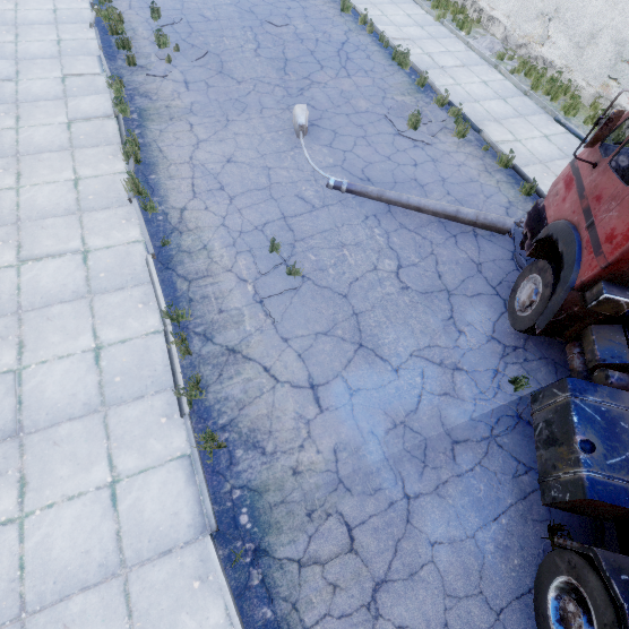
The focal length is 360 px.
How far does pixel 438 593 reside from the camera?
4381 millimetres

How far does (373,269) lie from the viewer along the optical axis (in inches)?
274

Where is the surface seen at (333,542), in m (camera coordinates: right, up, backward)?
(0.24, -2.82, -4.50)

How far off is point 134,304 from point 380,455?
179 inches

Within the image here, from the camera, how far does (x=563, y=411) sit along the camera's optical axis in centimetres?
435

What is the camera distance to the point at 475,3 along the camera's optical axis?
14.2m

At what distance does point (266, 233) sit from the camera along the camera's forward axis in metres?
7.13

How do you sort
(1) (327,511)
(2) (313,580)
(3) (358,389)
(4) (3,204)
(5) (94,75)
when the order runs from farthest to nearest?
(5) (94,75) > (4) (3,204) > (3) (358,389) > (1) (327,511) > (2) (313,580)

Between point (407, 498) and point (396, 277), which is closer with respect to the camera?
point (407, 498)

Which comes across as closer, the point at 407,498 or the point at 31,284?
the point at 407,498

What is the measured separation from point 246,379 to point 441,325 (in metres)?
3.54

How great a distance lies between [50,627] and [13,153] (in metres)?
8.31

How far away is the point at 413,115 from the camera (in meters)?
9.71

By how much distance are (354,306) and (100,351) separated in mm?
4138

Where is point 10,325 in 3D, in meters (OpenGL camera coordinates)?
(-4.63, -0.16, -5.54)

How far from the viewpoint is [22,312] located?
18.6 feet

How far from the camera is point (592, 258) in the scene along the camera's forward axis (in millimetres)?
4718

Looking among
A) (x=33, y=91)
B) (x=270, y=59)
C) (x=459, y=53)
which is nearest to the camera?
(x=33, y=91)

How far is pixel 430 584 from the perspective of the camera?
14.5ft

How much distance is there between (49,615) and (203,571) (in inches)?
62.6

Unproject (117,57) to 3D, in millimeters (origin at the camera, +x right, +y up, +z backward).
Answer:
(-5390, 7041, -9895)

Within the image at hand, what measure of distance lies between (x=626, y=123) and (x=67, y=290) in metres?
15.2

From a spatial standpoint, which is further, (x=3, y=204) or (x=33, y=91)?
(x=33, y=91)
